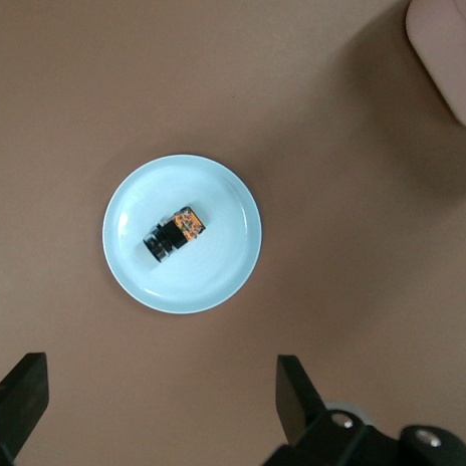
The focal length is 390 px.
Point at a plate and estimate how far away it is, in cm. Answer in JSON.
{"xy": [202, 274], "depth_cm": 47.4}
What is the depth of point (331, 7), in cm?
46.8
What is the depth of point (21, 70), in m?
0.44
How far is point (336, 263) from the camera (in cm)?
49.6
